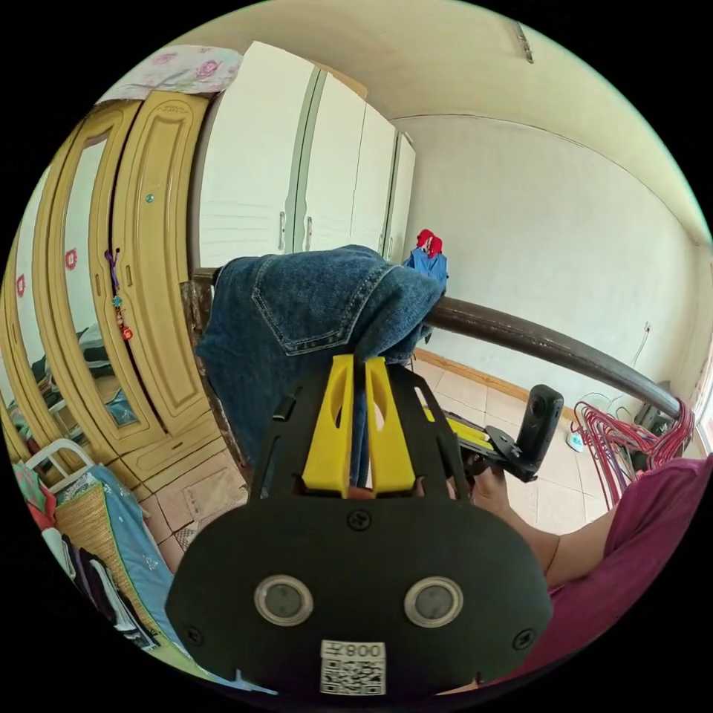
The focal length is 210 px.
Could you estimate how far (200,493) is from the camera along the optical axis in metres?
0.997

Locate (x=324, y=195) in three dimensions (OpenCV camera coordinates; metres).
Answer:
(-0.219, -1.113, 1.125)

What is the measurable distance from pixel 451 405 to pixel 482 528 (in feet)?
8.624

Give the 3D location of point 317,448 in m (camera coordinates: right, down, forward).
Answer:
(-0.015, 0.031, 0.073)

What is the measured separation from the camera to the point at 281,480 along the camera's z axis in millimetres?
62

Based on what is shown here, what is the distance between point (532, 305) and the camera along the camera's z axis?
188.3cm

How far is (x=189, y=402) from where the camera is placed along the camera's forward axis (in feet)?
3.293

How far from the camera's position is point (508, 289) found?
6.500ft

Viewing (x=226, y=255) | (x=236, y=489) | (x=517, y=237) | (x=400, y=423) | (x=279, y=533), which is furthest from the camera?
(x=517, y=237)

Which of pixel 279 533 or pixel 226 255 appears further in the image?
pixel 226 255

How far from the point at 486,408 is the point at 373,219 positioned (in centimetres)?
254.8

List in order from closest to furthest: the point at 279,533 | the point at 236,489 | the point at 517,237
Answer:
the point at 279,533
the point at 236,489
the point at 517,237

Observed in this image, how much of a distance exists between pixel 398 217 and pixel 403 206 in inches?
7.32

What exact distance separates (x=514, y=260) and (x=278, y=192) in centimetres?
239.3

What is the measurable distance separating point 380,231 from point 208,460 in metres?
2.493

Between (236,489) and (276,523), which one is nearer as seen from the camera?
(276,523)

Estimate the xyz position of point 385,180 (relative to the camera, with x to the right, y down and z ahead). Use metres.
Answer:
(0.264, -1.722, 1.529)

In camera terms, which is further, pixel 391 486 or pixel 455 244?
pixel 455 244

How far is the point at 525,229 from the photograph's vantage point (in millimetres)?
1574

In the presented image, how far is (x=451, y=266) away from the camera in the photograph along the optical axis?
2.241 meters

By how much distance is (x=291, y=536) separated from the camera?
0.140 ft

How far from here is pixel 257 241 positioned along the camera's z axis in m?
0.939

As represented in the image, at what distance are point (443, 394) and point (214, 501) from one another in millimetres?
2607
